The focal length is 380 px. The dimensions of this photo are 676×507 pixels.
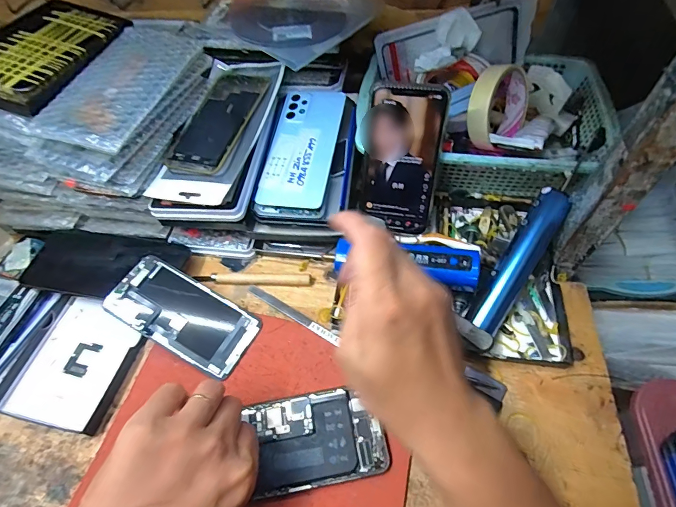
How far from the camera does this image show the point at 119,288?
370 millimetres

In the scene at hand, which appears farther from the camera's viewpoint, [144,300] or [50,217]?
[50,217]

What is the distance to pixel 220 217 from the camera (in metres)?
0.38

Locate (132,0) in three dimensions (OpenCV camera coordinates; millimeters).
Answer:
(-248, -305, 463)

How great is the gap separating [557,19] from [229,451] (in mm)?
549

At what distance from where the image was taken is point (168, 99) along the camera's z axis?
1.271ft

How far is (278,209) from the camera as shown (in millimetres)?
389

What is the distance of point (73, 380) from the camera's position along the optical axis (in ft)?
1.20

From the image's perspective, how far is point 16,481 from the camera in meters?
0.32

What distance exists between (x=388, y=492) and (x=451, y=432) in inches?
4.27

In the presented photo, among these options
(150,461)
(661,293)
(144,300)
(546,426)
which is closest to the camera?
(150,461)

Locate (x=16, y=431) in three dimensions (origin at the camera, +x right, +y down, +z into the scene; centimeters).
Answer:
(-28.4, 15.7, 33.9)

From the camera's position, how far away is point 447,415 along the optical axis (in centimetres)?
22.4

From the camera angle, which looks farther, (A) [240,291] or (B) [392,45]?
(B) [392,45]

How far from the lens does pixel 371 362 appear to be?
0.22 m

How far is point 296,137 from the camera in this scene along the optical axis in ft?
1.37

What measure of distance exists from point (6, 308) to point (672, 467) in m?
0.62

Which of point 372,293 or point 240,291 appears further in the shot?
point 240,291

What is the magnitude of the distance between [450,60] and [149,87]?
320 mm

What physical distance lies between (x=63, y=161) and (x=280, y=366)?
0.27 m

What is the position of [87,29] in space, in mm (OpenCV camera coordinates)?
(-265, -238, 407)

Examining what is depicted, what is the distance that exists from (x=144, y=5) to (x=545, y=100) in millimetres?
499

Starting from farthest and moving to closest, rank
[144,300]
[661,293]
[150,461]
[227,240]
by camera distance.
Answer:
[661,293]
[227,240]
[144,300]
[150,461]
